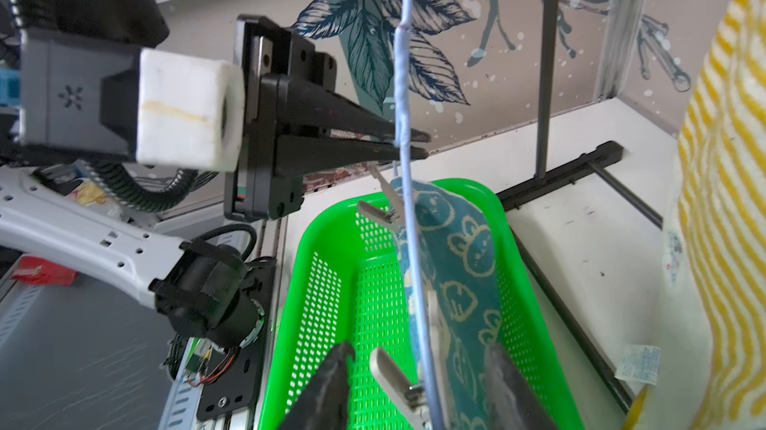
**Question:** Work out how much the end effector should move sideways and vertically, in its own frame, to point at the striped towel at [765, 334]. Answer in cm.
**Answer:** 19.7cm to the right, 6.8cm down

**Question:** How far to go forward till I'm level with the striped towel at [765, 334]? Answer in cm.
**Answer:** approx. 6.3cm

